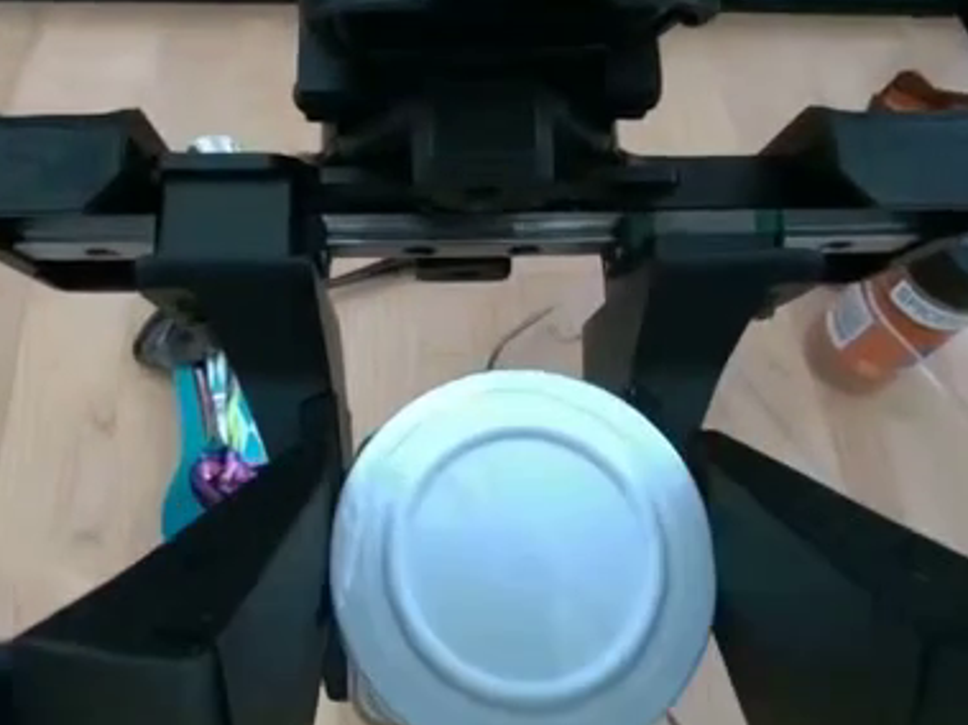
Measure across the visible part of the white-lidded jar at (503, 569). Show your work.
True size: about 4.3 cm
Endpoints: (333, 569), (713, 569)
Size in pixels = 713 - 333 = 380 px
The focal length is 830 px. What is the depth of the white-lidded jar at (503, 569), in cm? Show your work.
Depth = focal length * true size / size in pixels = 830 * 4.3 / 380 = 9.4 cm
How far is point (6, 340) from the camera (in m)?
0.374
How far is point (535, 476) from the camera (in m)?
0.095
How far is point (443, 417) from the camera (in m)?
0.096
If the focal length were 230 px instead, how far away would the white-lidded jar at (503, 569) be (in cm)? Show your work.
Depth = focal length * true size / size in pixels = 230 * 4.3 / 380 = 2.6 cm
